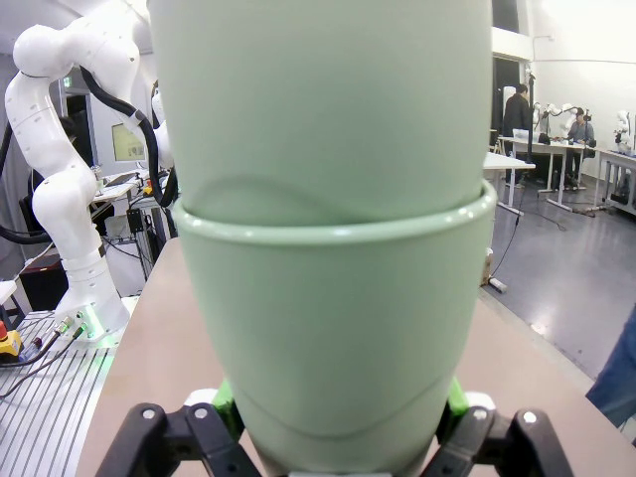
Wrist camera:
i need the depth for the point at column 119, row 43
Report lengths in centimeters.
57.8
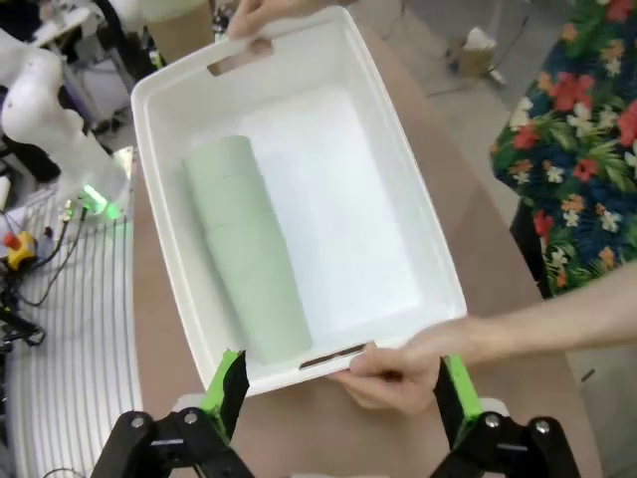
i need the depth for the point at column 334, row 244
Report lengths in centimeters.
40.0
